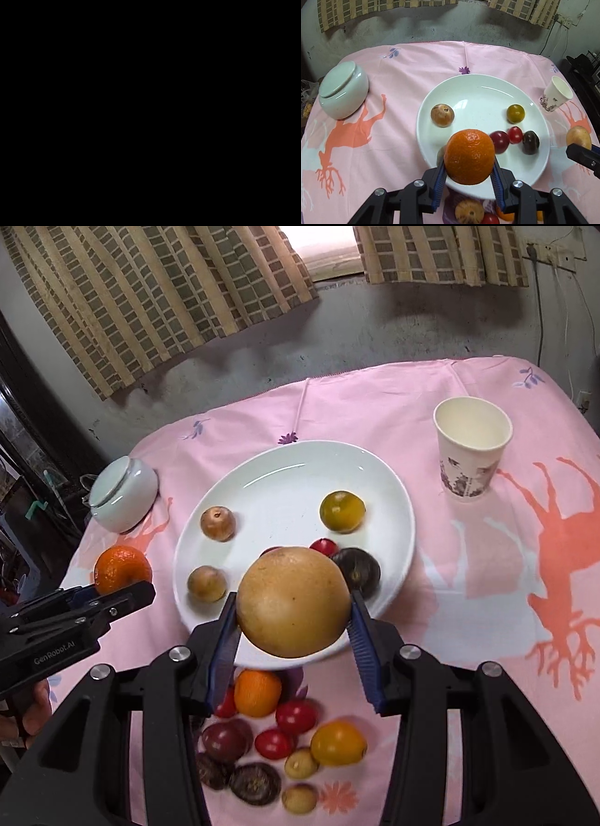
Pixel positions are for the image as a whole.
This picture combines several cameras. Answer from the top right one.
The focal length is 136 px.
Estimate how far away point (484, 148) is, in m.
0.094
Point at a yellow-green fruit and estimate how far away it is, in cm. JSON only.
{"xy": [516, 113], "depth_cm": 25.0}
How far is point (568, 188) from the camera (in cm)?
21.8
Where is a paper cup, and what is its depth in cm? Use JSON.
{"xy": [556, 92], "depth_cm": 25.2}
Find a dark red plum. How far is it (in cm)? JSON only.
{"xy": [499, 142], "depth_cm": 20.9}
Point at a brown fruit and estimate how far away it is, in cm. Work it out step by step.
Position in the image: (442, 115)
Edge pixels: (433, 106), (451, 123)
Apparent size = sqrt((451 - 433)^2 + (123 - 106)^2) = 25 px
Real size ≈ 4.1 cm
Depth = focal length * real size / apparent size = 136 * 4.1 / 25 = 22.3 cm
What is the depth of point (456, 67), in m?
0.324
